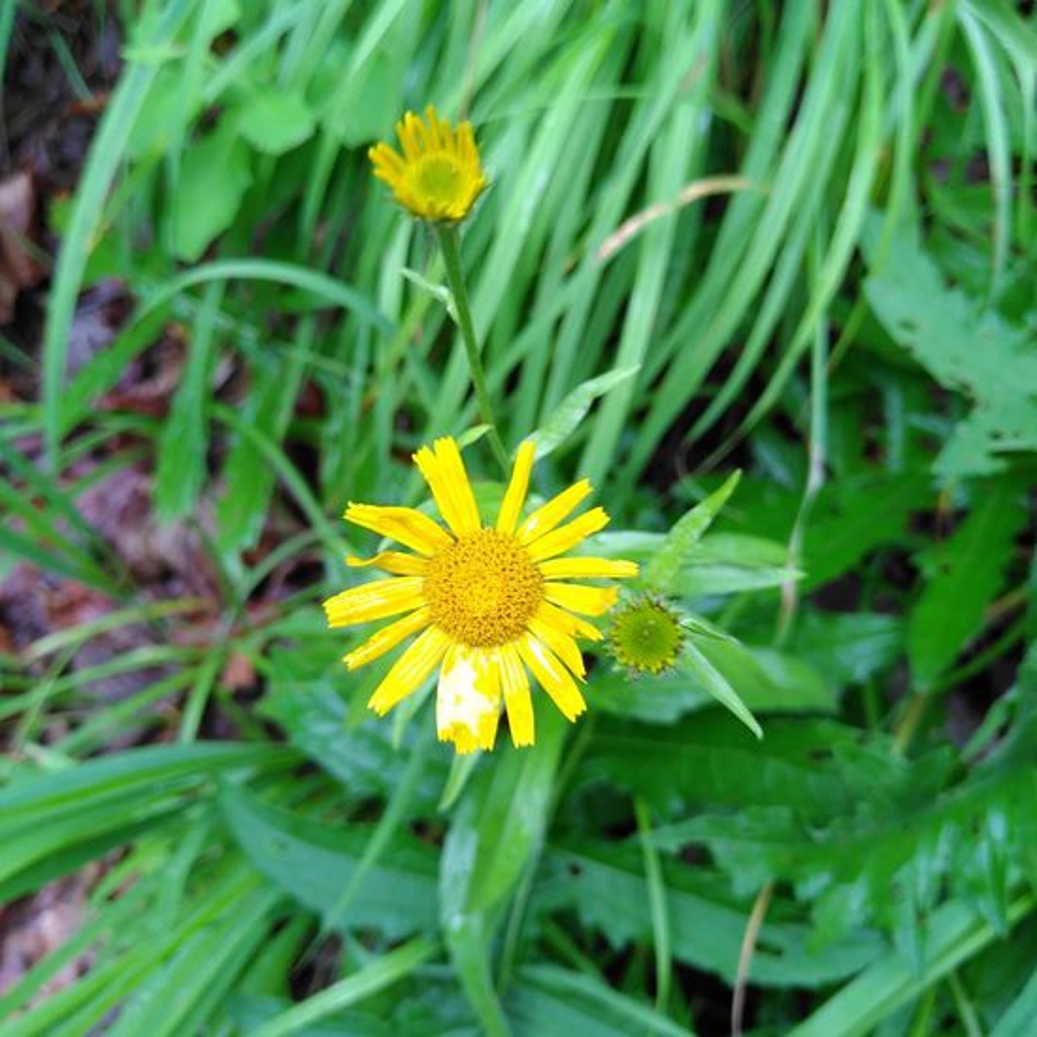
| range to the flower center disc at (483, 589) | 27 centimetres |
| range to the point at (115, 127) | 35 centimetres |
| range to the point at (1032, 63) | 34 centimetres |
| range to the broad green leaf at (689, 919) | 33 centimetres |
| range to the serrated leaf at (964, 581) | 33 centimetres |
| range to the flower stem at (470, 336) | 26 centimetres |
